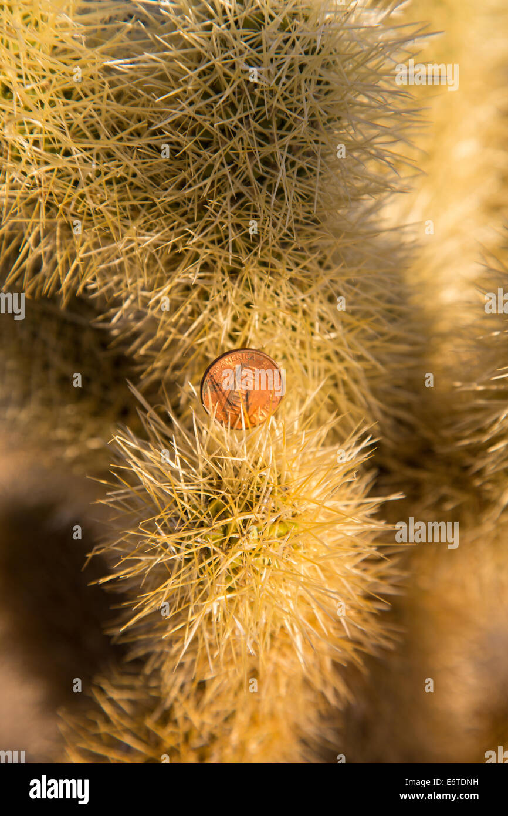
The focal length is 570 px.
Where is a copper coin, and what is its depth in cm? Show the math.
Location: (242, 387)
Opposite edges: (202, 402), (284, 371)
Apparent span = √((284 − 202)² + (402 − 371)²) = 88 px
Physical span ≈ 1.9 cm
Distance from the camera = focal length × physical span ÷ apparent span = 570 × 1.9 ÷ 88 = 12.3 cm
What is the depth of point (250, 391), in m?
0.125
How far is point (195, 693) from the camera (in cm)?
14.6
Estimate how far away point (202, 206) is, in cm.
12.3
